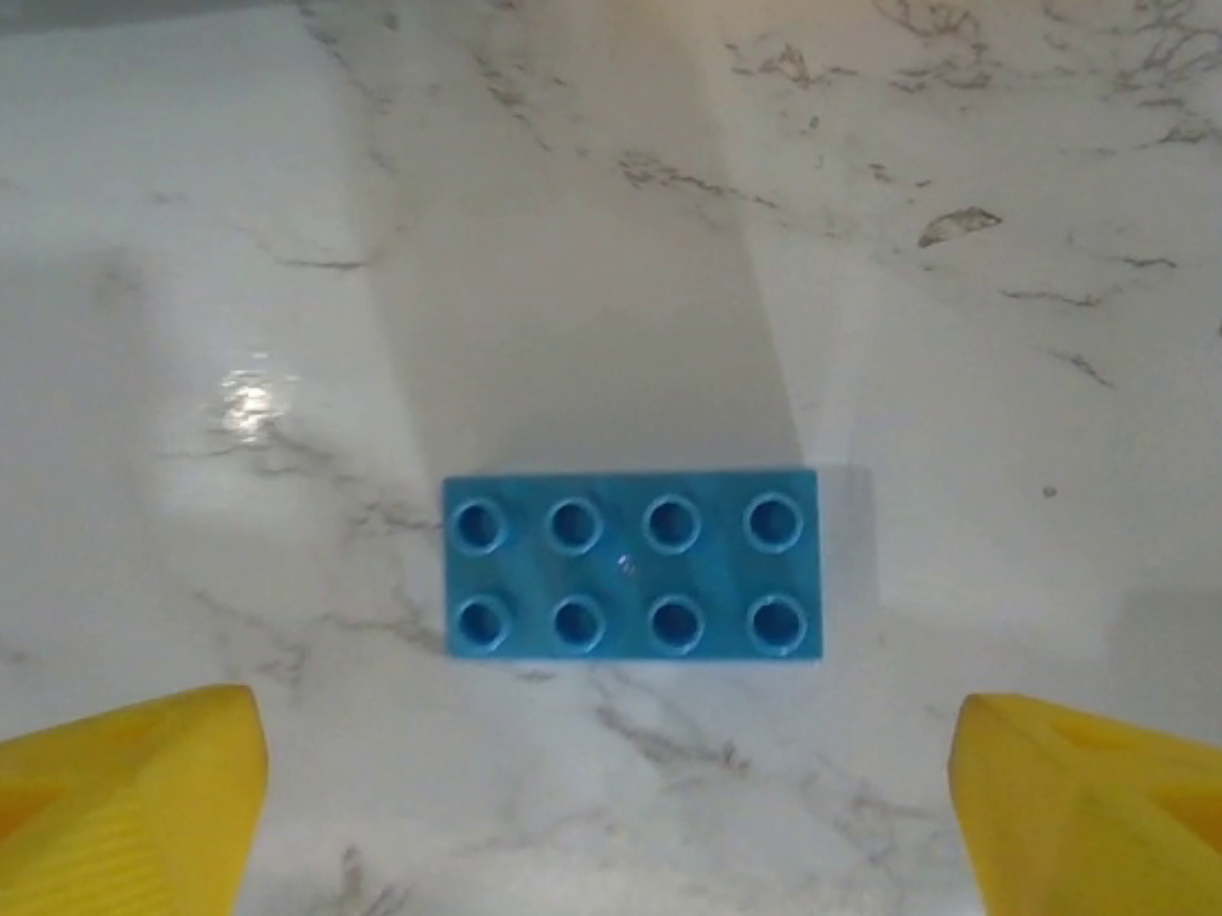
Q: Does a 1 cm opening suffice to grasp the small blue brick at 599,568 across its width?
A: No.
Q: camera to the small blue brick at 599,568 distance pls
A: I'd estimate 14.5 cm.
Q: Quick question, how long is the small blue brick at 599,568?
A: It comes to about 6.2 cm.
